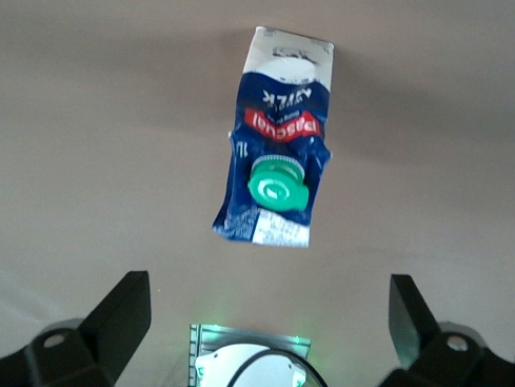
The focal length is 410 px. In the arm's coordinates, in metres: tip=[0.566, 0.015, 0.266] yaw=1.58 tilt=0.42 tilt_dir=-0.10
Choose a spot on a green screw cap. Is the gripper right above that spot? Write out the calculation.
Green screw cap: pixel (278, 189)
Going straight down, the gripper lands at: (285, 175)
Error right in the image: about -0.004 m
Error up in the image: about -0.010 m
Image right, in the arm's axes = (cos(yaw), sin(yaw)) = (cos(1.58), sin(1.58)) = (-0.009, 1.000)
Image up, in the arm's axes = (-sin(yaw), cos(yaw)) = (-1.000, -0.009)
Move = error right * image right + error up * image up = -0.004 * (-0.009, 1.000) + (-0.010) * (-1.000, -0.009) = (0.010, -0.004) m
New position = tip + move = (0.566, 0.015) + (0.010, -0.004) = (0.576, 0.011) m
Distance to move = sqrt(0.010^2 + (-0.004)^2) = 0.011 m
Lined up (within 0.02 m)? 0.011 < 0.02, so yes
